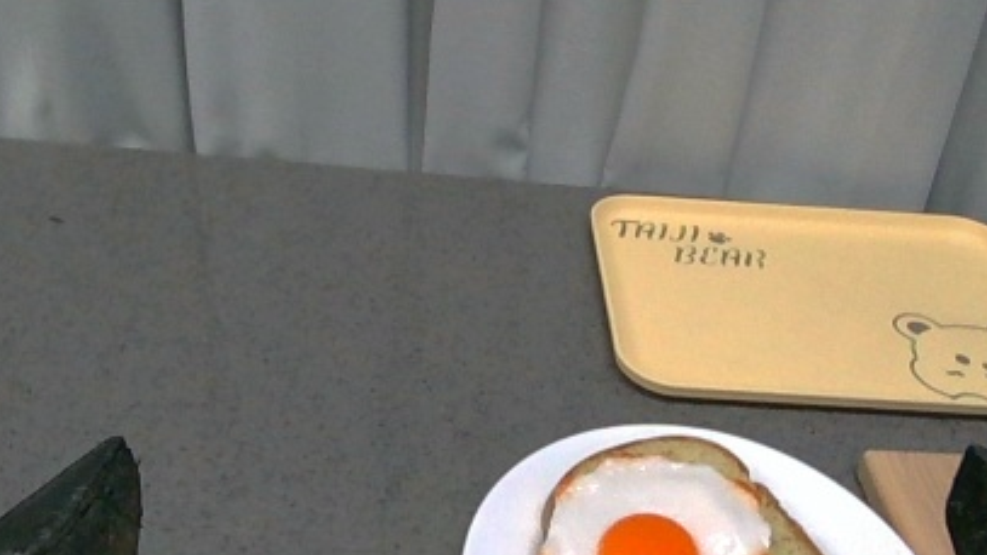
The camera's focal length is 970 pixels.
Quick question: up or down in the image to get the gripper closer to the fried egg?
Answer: Down.
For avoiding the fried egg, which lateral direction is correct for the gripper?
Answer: Left.
